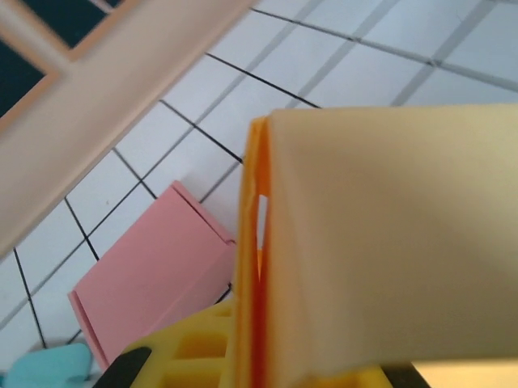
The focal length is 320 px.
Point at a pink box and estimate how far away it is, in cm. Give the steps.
Location: (170, 267)
Edge pixels: (89, 346), (215, 220)
Size in the image = sqrt((215 - 89)^2 + (346 - 220)^2) = 178 px
Actual size: about 15.6 cm
Depth = focal length * actual size / size in the image = 320 * 15.6 / 178 = 28.0 cm
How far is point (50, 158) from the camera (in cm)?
45.8
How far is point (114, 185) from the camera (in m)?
0.428
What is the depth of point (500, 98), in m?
0.279
